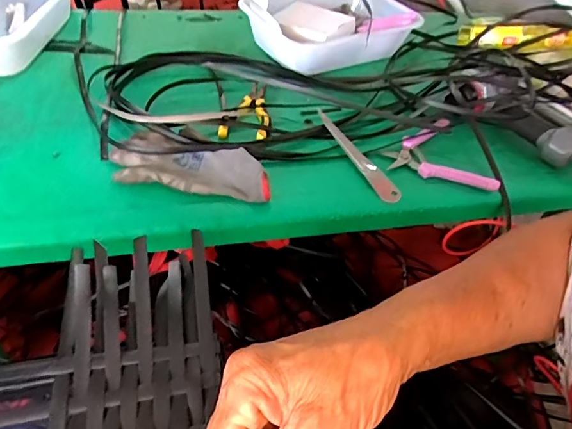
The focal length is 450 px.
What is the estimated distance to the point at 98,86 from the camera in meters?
0.636

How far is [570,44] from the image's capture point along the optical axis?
0.766m

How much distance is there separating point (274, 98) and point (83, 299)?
1.533ft

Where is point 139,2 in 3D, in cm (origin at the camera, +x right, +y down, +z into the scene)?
(-61.4, -88.7, 190.0)

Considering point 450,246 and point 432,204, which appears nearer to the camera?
point 432,204

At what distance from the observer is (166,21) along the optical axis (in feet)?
2.797

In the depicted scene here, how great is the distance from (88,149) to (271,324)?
526mm

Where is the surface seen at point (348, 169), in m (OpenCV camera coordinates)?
(0.079, -0.057, 0.576)

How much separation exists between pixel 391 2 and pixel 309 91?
25.8 centimetres

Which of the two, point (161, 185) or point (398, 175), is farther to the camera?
point (398, 175)

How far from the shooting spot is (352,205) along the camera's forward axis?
53.9cm

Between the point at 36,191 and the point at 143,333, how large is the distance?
1.047 ft

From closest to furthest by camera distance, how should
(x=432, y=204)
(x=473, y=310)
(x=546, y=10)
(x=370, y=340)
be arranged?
(x=370, y=340) < (x=473, y=310) < (x=432, y=204) < (x=546, y=10)

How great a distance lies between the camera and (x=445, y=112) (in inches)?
24.52

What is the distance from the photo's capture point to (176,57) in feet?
2.283

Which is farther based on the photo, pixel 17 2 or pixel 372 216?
pixel 17 2

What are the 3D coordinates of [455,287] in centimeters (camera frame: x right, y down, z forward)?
(9.7, 4.2, 26.0)

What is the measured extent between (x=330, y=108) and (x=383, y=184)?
0.159 m

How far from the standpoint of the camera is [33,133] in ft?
1.912

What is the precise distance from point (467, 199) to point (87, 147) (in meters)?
0.482

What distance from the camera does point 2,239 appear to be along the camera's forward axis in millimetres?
468

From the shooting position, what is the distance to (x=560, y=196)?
59.6 cm

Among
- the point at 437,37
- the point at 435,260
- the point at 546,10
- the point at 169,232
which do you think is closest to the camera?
the point at 169,232
